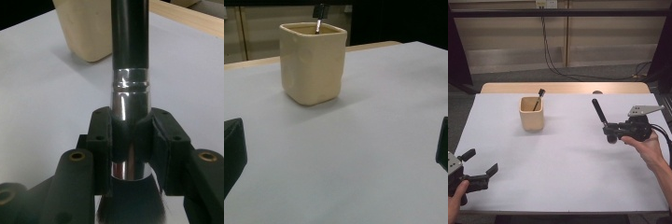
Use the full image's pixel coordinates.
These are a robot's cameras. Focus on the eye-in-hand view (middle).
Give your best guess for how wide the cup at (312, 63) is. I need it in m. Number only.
0.095

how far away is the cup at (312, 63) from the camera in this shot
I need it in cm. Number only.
27.4

